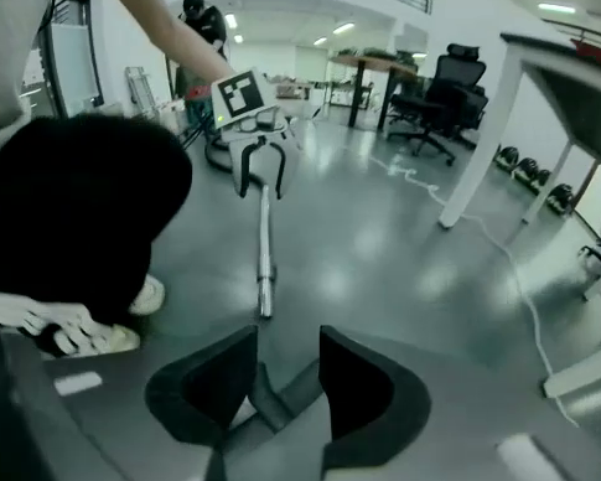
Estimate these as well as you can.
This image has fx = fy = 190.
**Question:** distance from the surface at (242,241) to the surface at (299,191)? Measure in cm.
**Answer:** Looks like 33.5 centimeters.

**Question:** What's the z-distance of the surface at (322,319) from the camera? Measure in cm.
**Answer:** That's 37.5 centimeters.

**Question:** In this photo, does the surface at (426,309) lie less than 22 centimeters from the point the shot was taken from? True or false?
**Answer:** false

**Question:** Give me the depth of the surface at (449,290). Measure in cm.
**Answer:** Maybe 44.6 centimeters.

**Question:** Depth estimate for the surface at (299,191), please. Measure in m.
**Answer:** Approximately 0.735 meters.

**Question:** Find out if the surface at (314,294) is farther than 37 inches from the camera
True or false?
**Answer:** false

